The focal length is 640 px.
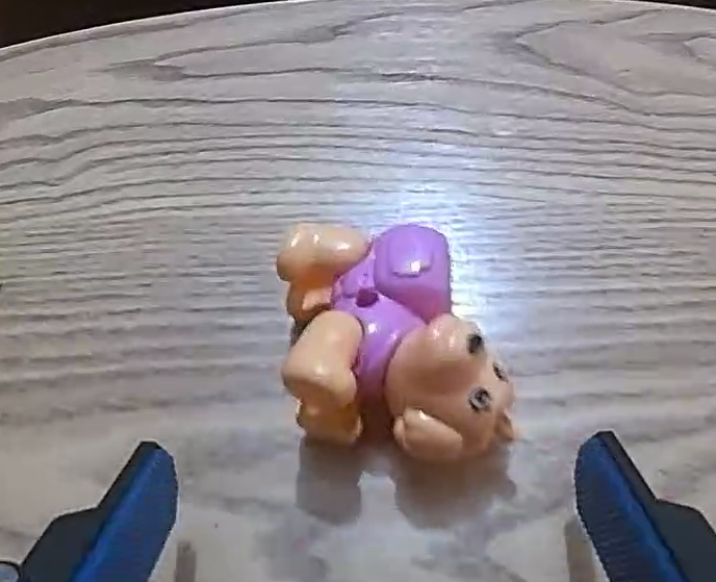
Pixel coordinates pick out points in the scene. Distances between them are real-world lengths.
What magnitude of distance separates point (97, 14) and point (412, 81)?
1065mm

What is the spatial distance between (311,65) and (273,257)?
0.08 meters

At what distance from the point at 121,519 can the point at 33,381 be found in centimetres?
8.0

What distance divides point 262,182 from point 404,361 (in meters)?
0.09

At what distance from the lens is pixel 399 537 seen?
0.13 meters

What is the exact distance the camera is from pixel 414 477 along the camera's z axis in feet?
0.43

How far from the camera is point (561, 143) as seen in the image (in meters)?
0.18

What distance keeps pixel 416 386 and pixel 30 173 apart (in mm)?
160

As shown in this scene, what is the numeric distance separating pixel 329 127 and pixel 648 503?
0.480 ft

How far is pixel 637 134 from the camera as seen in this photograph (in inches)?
7.25

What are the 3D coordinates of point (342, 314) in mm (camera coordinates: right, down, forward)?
(-3, 5, 128)

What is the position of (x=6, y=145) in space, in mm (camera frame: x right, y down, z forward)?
(-133, -54, 211)

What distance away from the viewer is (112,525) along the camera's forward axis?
0.292 ft

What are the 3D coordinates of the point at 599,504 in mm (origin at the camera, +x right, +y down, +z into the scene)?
(42, 38, 102)

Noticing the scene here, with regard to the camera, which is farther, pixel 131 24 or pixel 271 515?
pixel 131 24

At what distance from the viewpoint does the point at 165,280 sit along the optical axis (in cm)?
16.8

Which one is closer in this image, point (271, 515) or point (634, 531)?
point (634, 531)

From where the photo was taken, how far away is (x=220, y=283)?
166 millimetres

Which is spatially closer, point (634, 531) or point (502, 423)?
point (634, 531)

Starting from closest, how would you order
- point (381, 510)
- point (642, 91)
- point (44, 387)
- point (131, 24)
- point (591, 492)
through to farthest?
point (591, 492)
point (381, 510)
point (44, 387)
point (642, 91)
point (131, 24)

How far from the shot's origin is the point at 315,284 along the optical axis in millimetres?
140

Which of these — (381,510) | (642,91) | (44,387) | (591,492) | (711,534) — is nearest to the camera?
(711,534)

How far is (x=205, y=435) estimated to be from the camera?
142 millimetres
